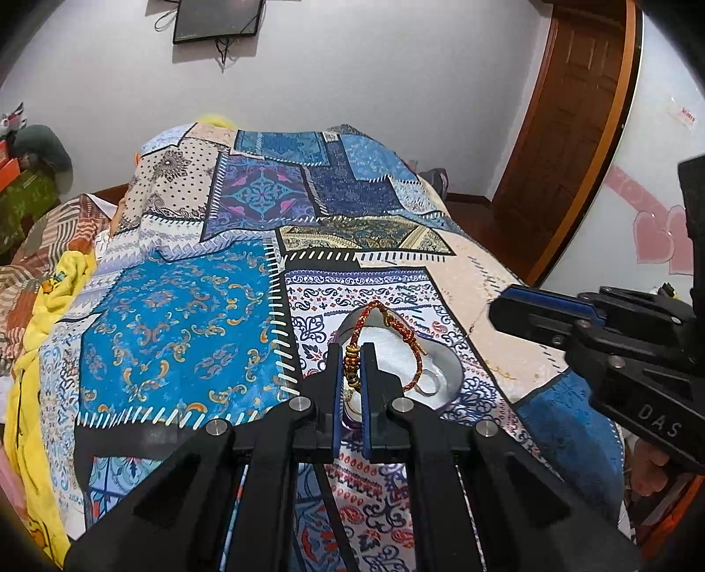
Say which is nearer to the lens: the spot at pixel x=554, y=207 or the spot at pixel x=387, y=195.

the spot at pixel x=387, y=195

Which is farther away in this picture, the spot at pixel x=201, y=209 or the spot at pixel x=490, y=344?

the spot at pixel x=201, y=209

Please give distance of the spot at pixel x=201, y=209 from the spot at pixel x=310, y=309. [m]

0.332 meters

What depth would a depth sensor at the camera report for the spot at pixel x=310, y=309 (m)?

0.240 meters

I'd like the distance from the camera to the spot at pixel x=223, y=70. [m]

0.856 meters

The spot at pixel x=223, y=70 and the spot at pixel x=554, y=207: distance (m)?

2.058 meters

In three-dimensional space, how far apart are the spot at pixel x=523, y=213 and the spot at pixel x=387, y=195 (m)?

1.603 meters

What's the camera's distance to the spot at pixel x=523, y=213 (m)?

1.658 meters

